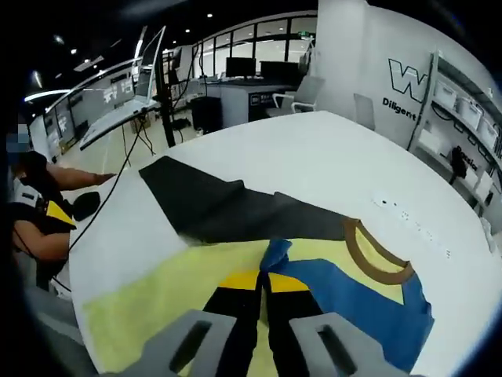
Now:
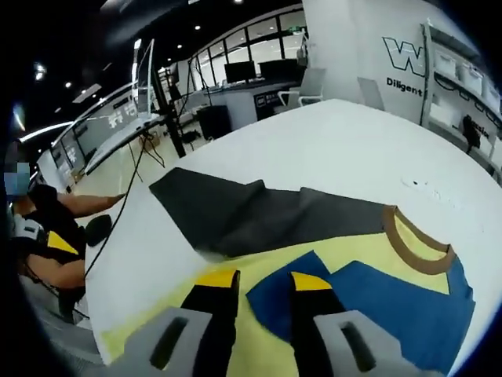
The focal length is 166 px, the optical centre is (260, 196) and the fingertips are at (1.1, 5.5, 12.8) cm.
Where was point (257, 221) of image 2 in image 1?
[234, 216]
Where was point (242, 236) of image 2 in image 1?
[219, 227]
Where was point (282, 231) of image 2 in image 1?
[255, 227]
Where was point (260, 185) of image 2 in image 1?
[240, 185]
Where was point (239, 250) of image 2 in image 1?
[216, 239]
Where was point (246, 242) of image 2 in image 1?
[223, 232]
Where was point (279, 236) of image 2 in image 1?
[252, 230]
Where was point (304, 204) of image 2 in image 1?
[277, 207]
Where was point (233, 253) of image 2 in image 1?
[210, 240]
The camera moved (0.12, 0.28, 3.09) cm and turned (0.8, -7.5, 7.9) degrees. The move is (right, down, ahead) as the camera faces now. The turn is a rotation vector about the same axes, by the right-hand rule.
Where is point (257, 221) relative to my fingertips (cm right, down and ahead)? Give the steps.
Same point in image 1: (234, 216)
Lens distortion: small
With the camera's turn undone = (234, 216) rotated by (-0.8, 7.5, -7.9) degrees = (259, 220)
Parallax in x = 259 - 257 = 2 px, too small to triangulate
Estimated depth ≈ 18.0 cm
Right of the camera = (x - centre x) × depth / focal length = (257 - 260) × 18.0 / 166 = -0.3 cm
Down from the camera = (y - centre y) × depth / focal length = (221 - 196) × 18.0 / 166 = 2.7 cm
Offset = (right, down, depth) - fingertips = (-0.3, 2.7, 18.0) - (1.1, 5.5, 12.8) = (-1.4, -2.8, 5.2) cm
If I closed now, would that point be between the fingertips? no
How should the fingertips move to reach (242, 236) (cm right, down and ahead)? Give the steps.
Same point in image 1: (219, 227)
Lens distortion: small
With the camera's turn undone = (219, 227) rotated by (-0.8, 7.5, -7.9) degrees = (246, 232)
Parallax in x = 246 - 242 = 4 px, too small to triangulate
Estimated depth ≈ 16.3 cm
Right of the camera = (x - centre x) × depth / focal length = (242 - 260) × 16.3 / 166 = -1.8 cm
Down from the camera = (y - centre y) × depth / focal length = (236 - 196) × 16.3 / 166 = 3.9 cm
Offset = (right, down, depth) - fingertips = (-1.8, 3.9, 16.3) - (1.1, 5.5, 12.8) = (-2.9, -1.6, 3.5) cm
If I closed now, would that point be between the fingertips? no
